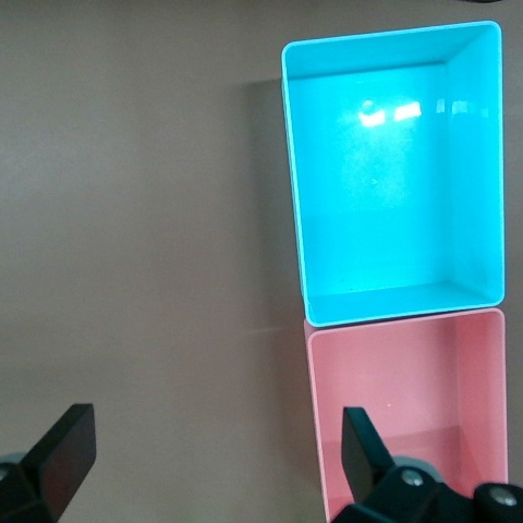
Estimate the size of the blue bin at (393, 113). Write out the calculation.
Physical size ≈ 31.9 cm
Edge pixels: (389, 31), (415, 314)
Apparent size = √((415 − 389)² + (314 − 31)²) = 284 px
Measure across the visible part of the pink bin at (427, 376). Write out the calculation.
Physical size ≈ 25.0 cm
Edge pixels: (315, 421), (505, 407)
Apparent size = √((505 − 315)² + (421 − 407)²) = 191 px
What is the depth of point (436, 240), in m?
0.583
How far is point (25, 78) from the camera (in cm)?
54.1
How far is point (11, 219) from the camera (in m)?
0.569
